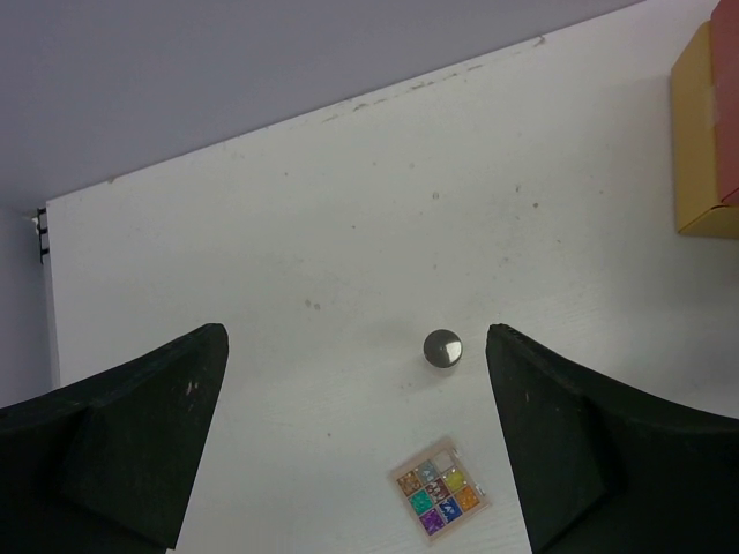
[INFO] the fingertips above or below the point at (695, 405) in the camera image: above
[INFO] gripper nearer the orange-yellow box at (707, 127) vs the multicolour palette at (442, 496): the multicolour palette
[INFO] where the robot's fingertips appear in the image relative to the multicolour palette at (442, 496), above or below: above
